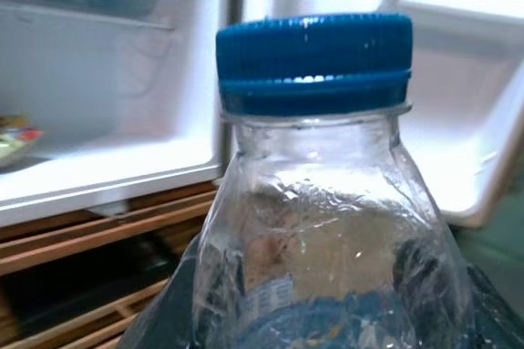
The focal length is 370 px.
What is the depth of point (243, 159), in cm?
7.7
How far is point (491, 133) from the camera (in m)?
0.47
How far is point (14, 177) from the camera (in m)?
0.44
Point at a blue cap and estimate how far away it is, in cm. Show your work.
Position in the image: (313, 57)
Opposite edges: (217, 71), (411, 59)
Size in pixels = sqrt((411 - 217)^2 + (71 - 59)^2) = 194 px
Actual size ≈ 3.3 cm
Depth = focal length * actual size / size in pixels = 370 * 3.3 / 194 = 6.3 cm
